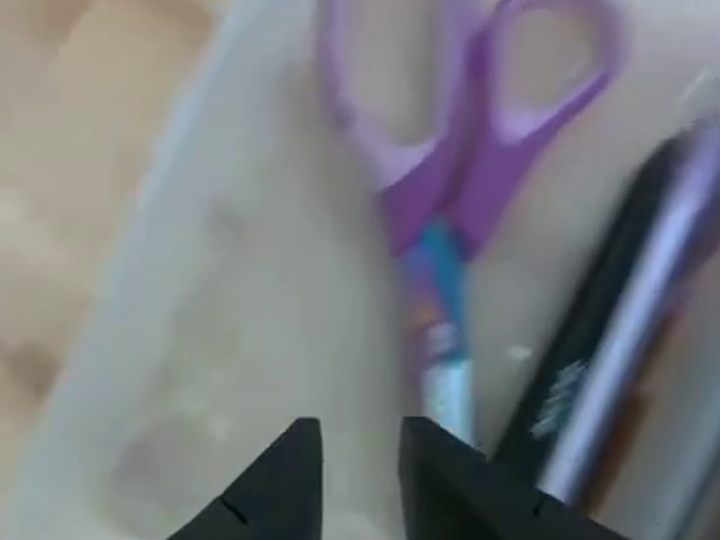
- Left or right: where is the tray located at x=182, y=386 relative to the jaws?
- Left
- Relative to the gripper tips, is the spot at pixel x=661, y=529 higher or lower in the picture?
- Lower
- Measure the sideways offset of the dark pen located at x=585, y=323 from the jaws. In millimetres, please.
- Right by 57 mm
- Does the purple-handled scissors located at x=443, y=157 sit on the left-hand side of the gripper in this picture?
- No
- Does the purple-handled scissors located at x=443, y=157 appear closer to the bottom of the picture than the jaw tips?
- No
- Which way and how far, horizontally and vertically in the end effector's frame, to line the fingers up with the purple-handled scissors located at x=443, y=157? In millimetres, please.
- Right by 23 mm, up by 45 mm
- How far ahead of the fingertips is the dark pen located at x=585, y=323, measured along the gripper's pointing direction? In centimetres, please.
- 5.0 cm
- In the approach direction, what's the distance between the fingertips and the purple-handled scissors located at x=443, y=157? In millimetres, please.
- 68 mm
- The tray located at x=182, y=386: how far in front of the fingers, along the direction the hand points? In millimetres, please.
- 66 mm
